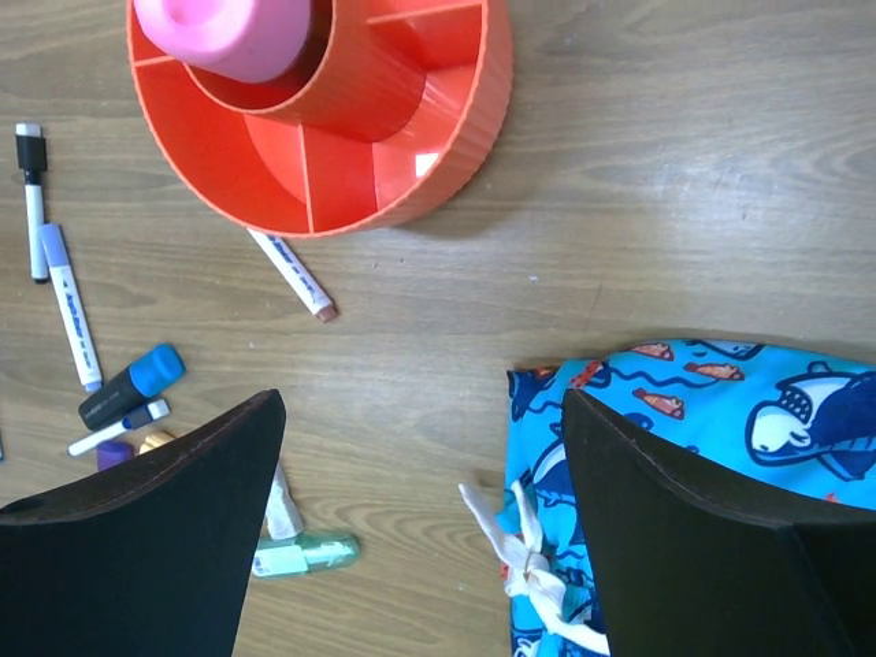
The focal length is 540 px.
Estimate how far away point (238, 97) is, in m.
0.184
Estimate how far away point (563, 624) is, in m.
0.248
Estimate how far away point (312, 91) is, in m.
0.178
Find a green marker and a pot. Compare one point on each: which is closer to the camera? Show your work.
Green marker: pixel (304, 555), depth ≈ 35.0 cm
Pot: pixel (336, 151), depth ≈ 22.7 cm
Depths: 22.7 < 35.0
Answer: pot
